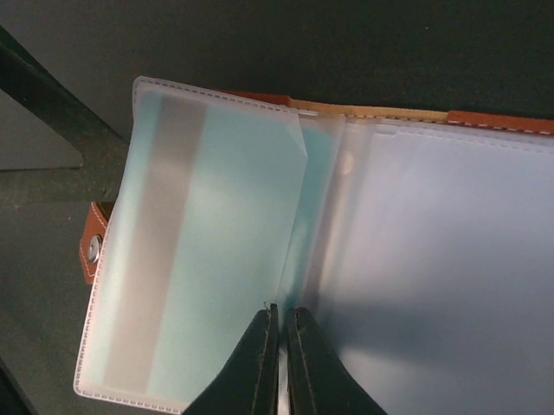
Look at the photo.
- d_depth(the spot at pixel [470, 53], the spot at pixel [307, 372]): 2.2 cm
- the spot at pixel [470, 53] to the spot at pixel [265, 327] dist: 8.5 cm
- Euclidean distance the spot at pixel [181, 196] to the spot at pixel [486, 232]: 7.6 cm
